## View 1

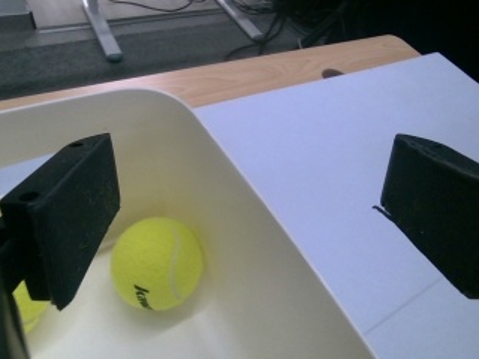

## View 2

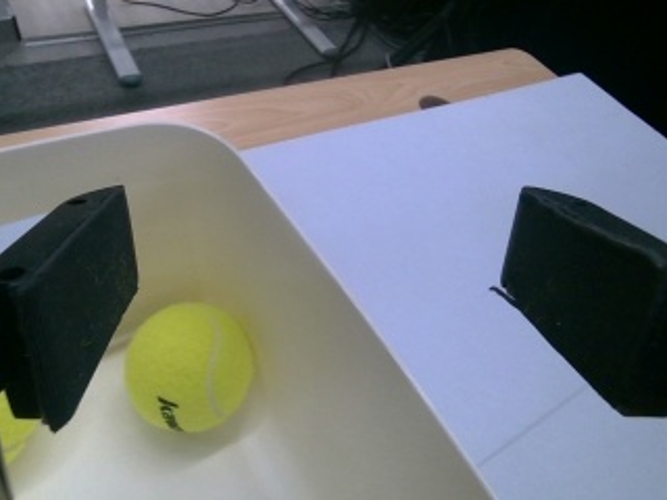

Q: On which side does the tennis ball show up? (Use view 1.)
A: left
